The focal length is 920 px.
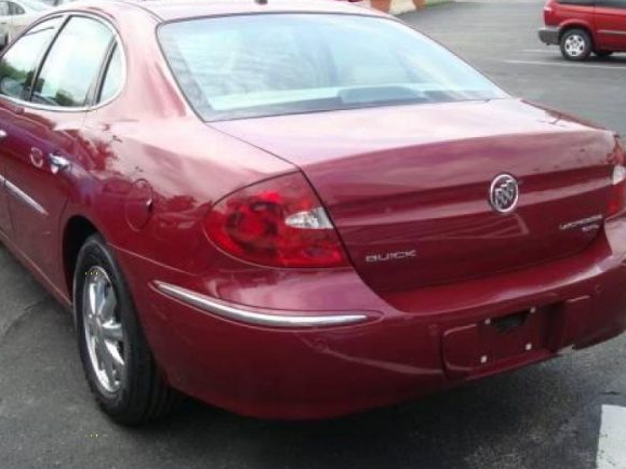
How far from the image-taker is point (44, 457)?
332 cm

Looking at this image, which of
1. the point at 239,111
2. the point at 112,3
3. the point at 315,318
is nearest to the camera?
the point at 315,318

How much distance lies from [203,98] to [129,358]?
98 centimetres

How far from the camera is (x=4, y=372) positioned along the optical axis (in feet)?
13.3

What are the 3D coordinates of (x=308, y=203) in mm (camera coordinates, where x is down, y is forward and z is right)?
(-93, 2776, -13)

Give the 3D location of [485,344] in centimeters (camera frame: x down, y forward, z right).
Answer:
(35, 299, 56)

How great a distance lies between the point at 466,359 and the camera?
9.64 ft

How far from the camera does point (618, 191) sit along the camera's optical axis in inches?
136

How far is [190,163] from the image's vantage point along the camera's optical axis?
2999 millimetres

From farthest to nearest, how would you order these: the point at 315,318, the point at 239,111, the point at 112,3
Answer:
1. the point at 112,3
2. the point at 239,111
3. the point at 315,318

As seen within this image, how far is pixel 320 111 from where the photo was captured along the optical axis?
11.1 feet

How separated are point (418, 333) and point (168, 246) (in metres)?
0.85

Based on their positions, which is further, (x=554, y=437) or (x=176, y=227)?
(x=554, y=437)

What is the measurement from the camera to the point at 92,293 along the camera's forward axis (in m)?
3.64

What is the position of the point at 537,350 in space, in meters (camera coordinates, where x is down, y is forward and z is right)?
(0.39, 3.14, 0.76)

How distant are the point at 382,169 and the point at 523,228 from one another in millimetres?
560

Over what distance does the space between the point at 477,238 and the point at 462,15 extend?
101ft

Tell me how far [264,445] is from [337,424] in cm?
32

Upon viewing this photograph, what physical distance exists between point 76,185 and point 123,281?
536 millimetres

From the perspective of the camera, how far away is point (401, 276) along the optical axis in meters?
2.90

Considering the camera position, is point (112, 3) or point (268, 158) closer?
point (268, 158)

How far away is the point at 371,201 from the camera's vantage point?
283cm
